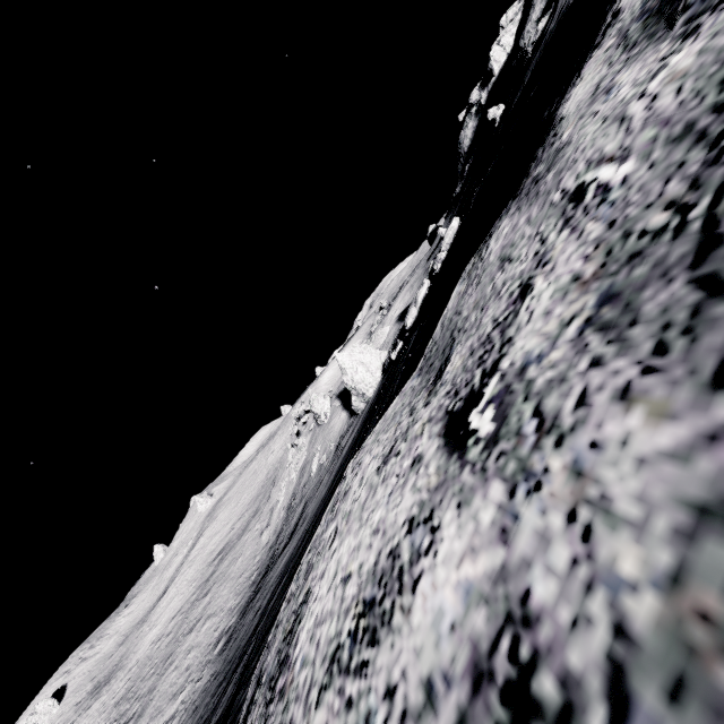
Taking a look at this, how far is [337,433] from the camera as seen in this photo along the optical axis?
76.4 ft

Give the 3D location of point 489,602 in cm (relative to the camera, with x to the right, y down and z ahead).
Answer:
(20, 38, 57)

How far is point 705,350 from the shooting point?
1.49 feet

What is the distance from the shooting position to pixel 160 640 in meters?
32.7

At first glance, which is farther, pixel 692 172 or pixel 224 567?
pixel 224 567

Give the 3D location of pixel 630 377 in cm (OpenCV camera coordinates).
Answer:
(40, 2, 54)

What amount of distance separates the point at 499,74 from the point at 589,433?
37.9m

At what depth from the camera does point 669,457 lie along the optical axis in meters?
0.43

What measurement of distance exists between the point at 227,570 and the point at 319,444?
620 inches

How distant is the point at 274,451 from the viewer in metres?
49.4

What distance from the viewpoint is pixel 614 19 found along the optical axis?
151 cm

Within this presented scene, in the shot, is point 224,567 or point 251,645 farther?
point 224,567

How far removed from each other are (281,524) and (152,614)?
3193 centimetres

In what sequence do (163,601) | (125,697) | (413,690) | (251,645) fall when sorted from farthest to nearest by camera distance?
(163,601) > (125,697) > (251,645) > (413,690)

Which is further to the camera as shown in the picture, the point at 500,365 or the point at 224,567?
the point at 224,567

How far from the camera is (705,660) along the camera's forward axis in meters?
0.32

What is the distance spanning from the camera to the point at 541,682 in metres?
0.44

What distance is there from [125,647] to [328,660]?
61109mm

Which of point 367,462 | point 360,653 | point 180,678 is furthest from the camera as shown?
point 180,678

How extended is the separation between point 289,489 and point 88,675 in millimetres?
44783

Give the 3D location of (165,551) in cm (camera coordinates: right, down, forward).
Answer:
(-3670, 3543, 6769)

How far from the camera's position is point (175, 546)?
64562 mm

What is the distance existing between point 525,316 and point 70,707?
66.8m
